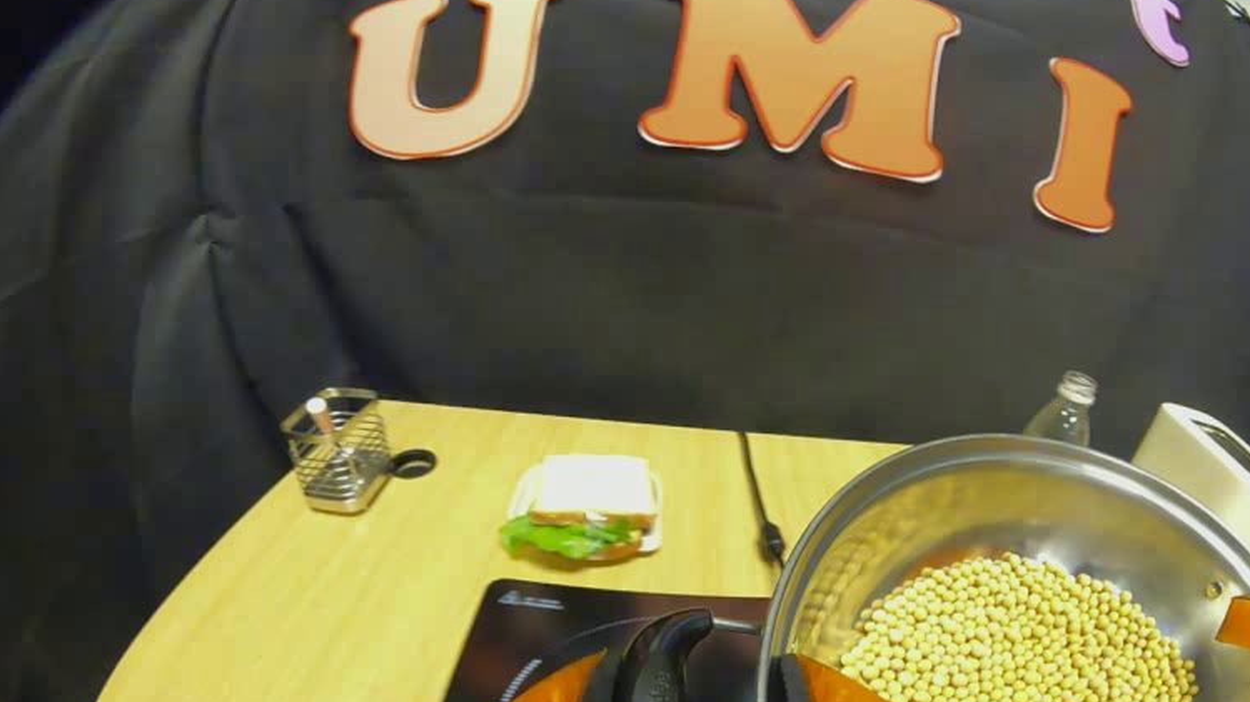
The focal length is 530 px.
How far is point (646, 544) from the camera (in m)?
0.451
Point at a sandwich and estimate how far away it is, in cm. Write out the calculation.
Pixel: (589, 517)
Endpoints: (529, 508), (656, 508)
Apparent size = 656 - 529 = 127 px
Real size ≈ 10.8 cm
Distance = focal length * real size / apparent size = 530 * 10.8 / 127 = 45.1 cm
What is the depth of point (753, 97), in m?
0.524
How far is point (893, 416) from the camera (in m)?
0.768
